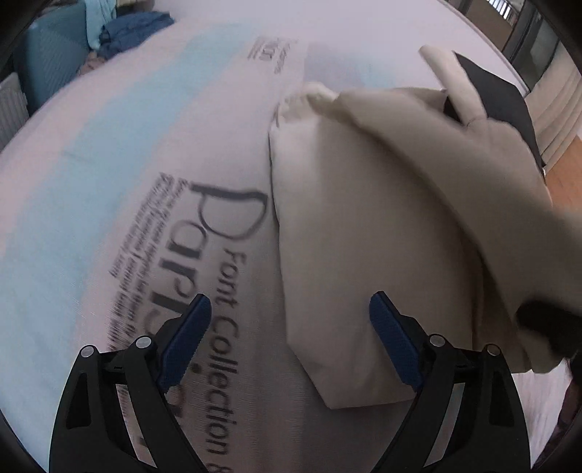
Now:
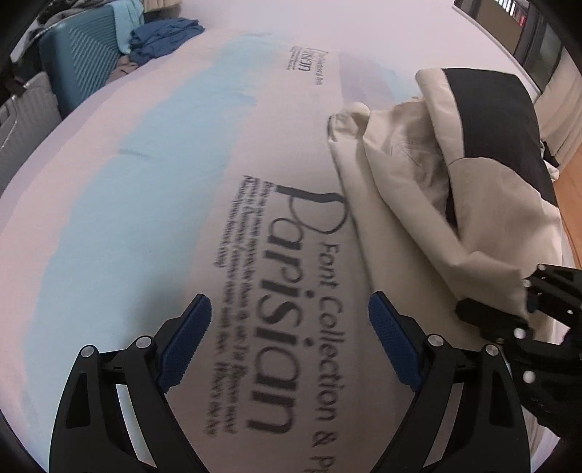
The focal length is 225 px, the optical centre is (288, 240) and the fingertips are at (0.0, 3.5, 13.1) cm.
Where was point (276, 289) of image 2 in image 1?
[165, 303]
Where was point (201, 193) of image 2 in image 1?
[116, 195]
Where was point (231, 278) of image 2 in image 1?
[123, 288]
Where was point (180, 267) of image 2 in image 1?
[85, 275]
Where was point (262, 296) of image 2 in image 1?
[151, 310]
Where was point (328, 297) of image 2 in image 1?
[223, 316]
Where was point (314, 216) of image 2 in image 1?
[225, 219]
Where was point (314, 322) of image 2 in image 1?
[205, 346]
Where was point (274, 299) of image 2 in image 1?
[162, 315]
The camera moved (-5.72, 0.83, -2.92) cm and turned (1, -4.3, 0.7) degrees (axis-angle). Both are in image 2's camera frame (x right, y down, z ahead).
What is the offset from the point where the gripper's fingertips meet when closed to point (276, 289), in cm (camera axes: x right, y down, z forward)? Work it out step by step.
In image 1: (165, 303)
Lens distortion: too large to triangulate
Depth by eye: about 15.3 cm
Right of the camera = (x - centre x) * depth / focal length = (276 - 288) * 15.3 / 225 = -0.8 cm
Down from the camera = (y - centre y) * depth / focal length = (289 - 240) * 15.3 / 225 = 3.3 cm
From the fingertips = (right, down, depth) - fingertips = (-0.8, 3.3, 15.3) - (0.0, 3.5, 13.1) = (-0.8, -0.2, 2.2) cm
Between the fingers? no
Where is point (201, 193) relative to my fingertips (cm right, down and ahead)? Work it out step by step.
In image 1: (116, 195)
Lens distortion: too large to triangulate
Depth by eye: about 18.3 cm
Right of the camera: about -7.6 cm
Down from the camera: about -4.2 cm
From the fingertips = (right, down, depth) - fingertips = (-7.6, -4.2, 18.3) - (0.0, 3.5, 13.1) = (-7.6, -7.7, 5.2) cm
Between the fingers? no
